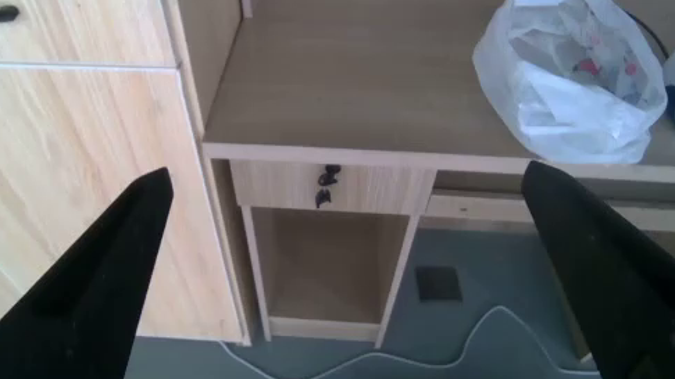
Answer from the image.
Checking: how far is pixel (45, 131) from pixel (495, 225) in centimeters? Answer: They're about 100.9cm apart.
How far away does pixel (609, 182) sit from the point where this was shot in centimeters? Answer: About 60.9cm.
Distance of pixel (154, 99) from the lens in centimeters? Answer: About 47.3cm.
closest to cam between pixel (377, 354) and pixel (439, 122)? Answer: Closer: pixel (439, 122)
